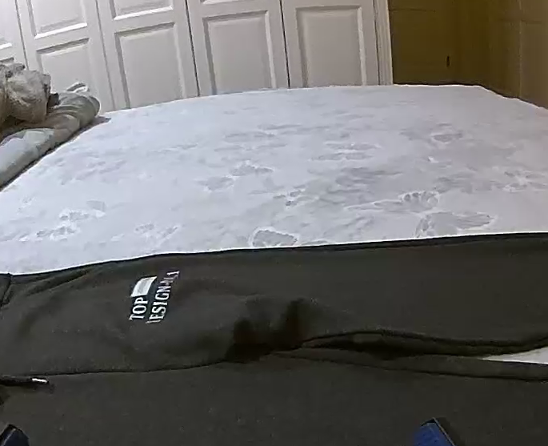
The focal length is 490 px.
closest to cam between the spot at x=498, y=267 and the spot at x=113, y=204? Tell me briefly. -> That would be the spot at x=498, y=267.
closest to cam between the spot at x=205, y=333 and the spot at x=91, y=238? Tell me briefly. -> That would be the spot at x=205, y=333.
closest to cam between the spot at x=527, y=258 and the spot at x=398, y=150? Tell me briefly. -> That would be the spot at x=527, y=258.
For this image, determine the depth of the spot at x=202, y=75. I need it in millimeters. Tell me briefly. -> Around 2230 mm.
